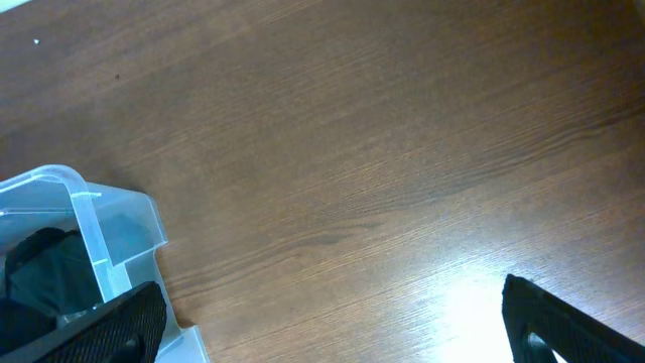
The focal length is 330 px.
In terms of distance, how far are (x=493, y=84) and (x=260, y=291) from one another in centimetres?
36.6

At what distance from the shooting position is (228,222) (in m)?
0.39

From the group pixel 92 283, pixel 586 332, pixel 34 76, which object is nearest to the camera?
pixel 586 332

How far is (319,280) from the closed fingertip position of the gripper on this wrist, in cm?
29.6

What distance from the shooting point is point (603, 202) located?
370mm

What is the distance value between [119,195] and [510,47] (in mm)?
460

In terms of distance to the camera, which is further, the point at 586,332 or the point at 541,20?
the point at 541,20

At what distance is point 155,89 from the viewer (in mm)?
399

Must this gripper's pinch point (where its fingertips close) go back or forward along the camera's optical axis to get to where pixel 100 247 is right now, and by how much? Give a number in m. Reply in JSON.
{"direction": "forward", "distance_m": 0.161}

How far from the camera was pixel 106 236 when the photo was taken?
0.27 m

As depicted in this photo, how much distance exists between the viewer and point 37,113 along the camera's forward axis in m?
0.40

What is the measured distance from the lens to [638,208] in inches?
14.48

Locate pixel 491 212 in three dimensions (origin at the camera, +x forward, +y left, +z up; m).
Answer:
(0.374, -0.198, -0.037)

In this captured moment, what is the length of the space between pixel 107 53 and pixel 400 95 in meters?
0.36

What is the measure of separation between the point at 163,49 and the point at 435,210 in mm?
381

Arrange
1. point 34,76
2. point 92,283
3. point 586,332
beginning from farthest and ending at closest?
1. point 34,76
2. point 92,283
3. point 586,332

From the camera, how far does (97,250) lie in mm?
254

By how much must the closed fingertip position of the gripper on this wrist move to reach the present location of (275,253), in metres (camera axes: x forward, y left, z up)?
(0.288, 0.051, -0.051)

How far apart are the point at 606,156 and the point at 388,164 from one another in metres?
0.25

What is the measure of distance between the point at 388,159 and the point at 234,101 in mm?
197

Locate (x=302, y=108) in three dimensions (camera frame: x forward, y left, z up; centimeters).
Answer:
(39.0, 2.0, 8.6)

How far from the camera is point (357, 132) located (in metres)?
0.39

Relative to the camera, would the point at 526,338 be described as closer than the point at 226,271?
Yes

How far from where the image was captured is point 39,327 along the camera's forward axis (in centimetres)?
37.3

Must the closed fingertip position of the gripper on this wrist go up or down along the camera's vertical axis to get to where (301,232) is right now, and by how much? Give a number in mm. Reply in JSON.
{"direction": "down", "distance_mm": 26}

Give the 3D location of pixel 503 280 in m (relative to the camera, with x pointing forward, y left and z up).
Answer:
(0.370, -0.210, -0.115)

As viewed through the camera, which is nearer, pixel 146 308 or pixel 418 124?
pixel 146 308
